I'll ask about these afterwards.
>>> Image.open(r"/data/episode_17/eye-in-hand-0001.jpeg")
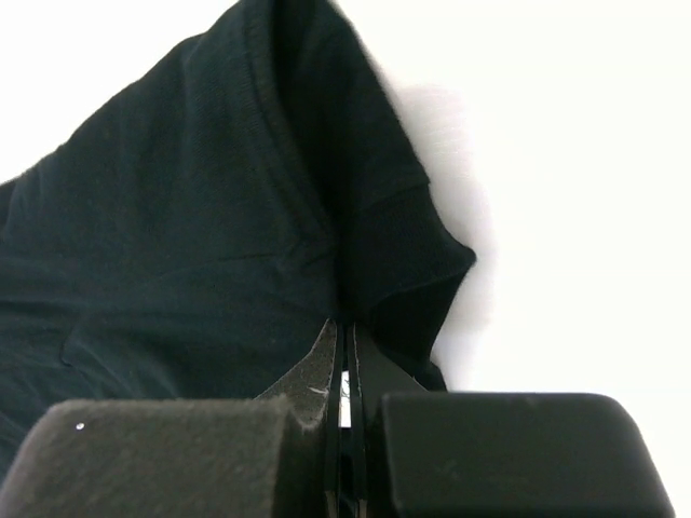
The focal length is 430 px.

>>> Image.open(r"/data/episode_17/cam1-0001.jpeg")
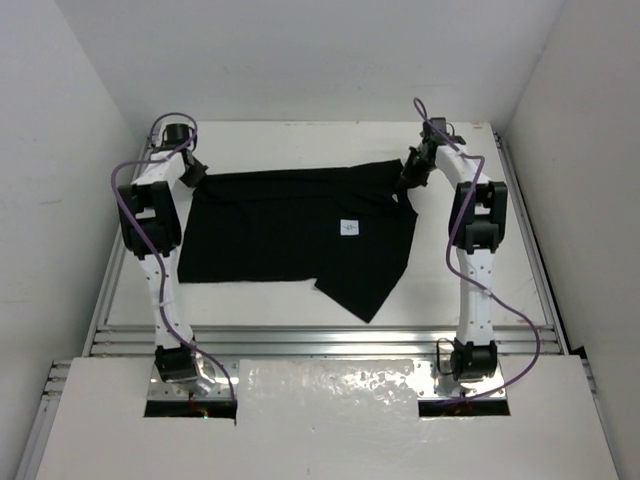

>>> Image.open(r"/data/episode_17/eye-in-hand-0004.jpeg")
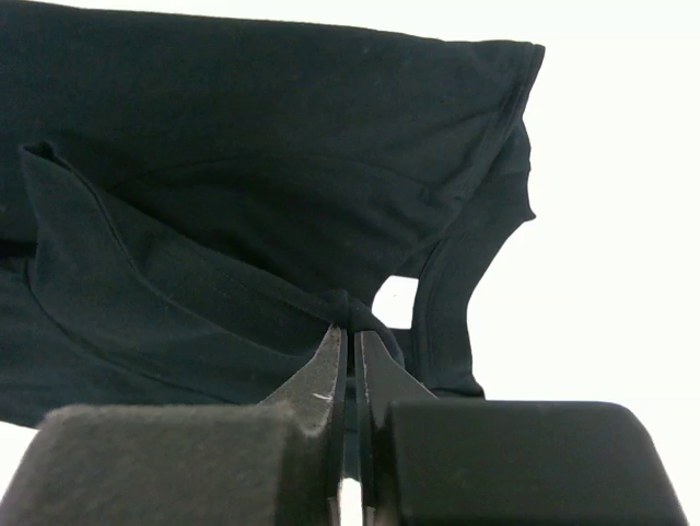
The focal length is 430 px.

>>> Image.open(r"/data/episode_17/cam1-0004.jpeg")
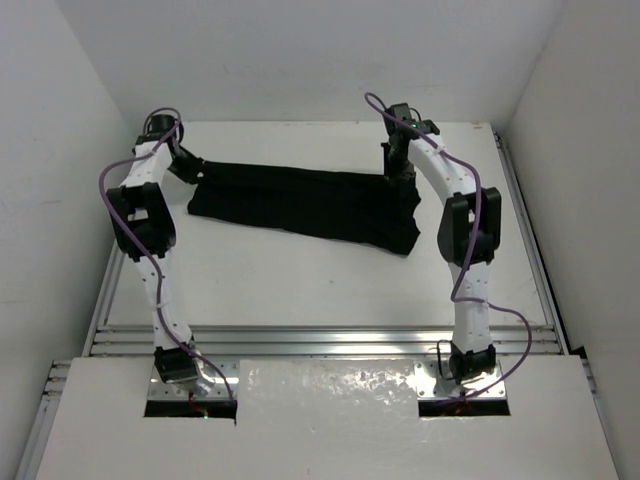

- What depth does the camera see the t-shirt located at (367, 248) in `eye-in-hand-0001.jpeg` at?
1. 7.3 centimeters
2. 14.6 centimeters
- 2
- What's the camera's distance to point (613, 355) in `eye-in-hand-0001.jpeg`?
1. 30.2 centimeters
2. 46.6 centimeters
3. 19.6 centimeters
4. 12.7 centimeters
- 4
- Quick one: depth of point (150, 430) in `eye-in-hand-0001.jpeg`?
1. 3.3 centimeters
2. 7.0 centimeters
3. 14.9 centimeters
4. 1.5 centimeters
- 1
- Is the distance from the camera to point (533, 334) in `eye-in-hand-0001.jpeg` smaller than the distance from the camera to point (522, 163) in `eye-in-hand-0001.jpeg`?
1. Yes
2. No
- 2
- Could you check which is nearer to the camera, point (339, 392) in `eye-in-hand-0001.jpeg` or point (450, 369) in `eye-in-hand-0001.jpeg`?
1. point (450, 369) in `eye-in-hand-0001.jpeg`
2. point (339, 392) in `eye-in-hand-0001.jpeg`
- 2
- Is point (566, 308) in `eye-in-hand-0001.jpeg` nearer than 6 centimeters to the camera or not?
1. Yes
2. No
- 2
